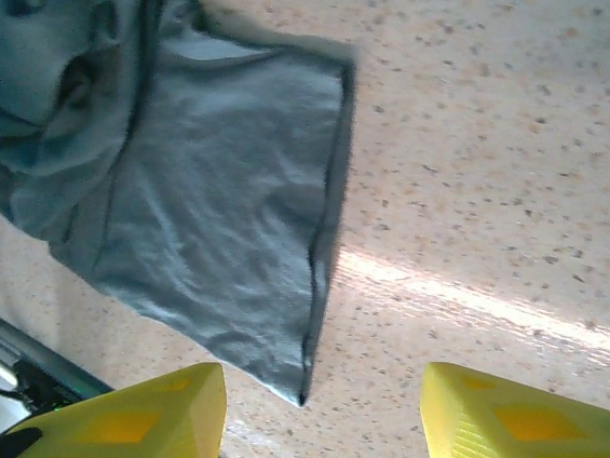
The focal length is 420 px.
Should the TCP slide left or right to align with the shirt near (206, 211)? Should be left.
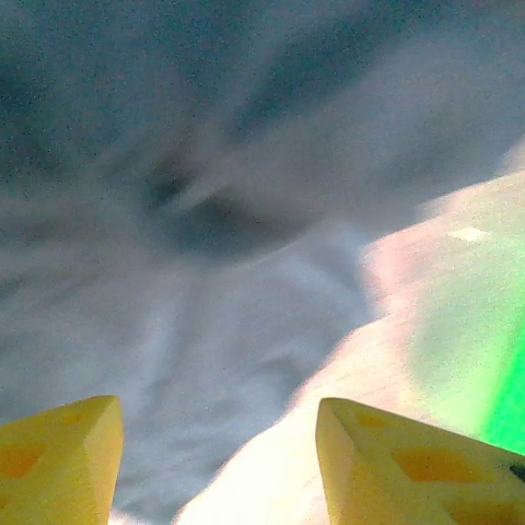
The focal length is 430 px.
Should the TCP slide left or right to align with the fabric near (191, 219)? Should be left.
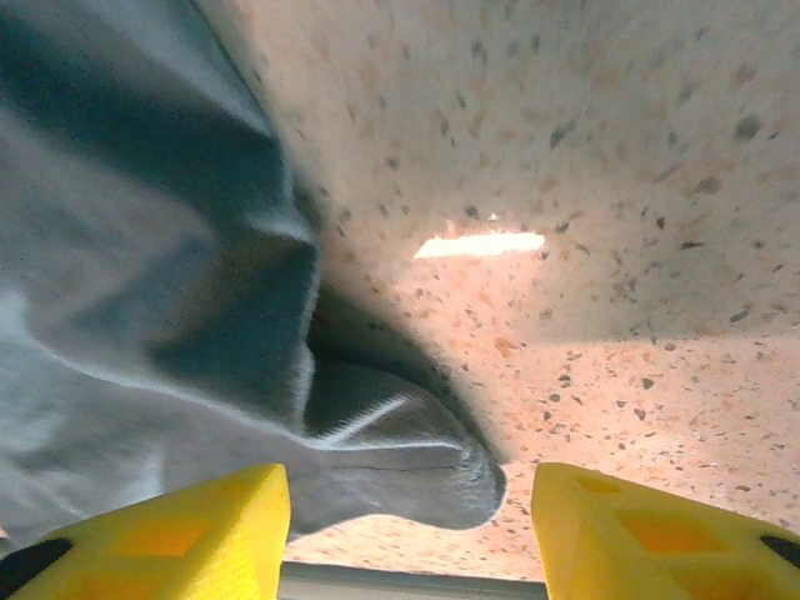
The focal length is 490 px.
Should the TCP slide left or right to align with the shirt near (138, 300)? Should be left.
